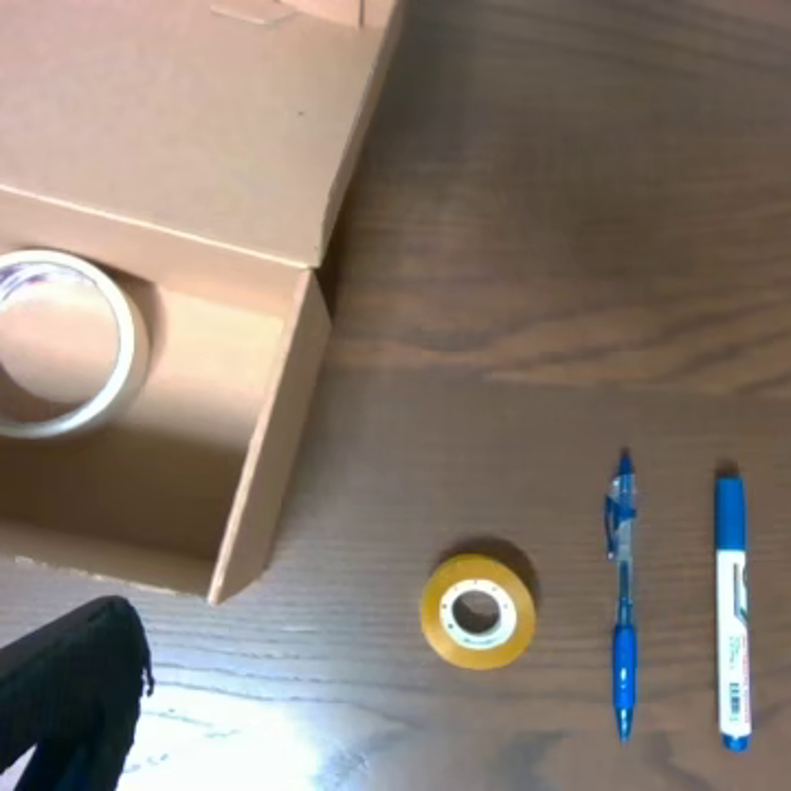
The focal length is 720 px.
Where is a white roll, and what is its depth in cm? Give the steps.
Position in the image: (20, 271)
Endpoints: (39, 251), (39, 438)
Span in pixels = 438 - 251 = 187 px
Actual span: about 8.9 cm
Distance = focal length * actual span / span in pixels = 720 * 8.9 / 187 = 34.3 cm
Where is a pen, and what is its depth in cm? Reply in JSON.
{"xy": [620, 513], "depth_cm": 38.0}
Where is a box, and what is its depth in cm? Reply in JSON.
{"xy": [128, 132], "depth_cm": 28.9}
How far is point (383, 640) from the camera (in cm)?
36.1
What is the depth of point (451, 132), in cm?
40.1
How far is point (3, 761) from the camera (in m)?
0.070
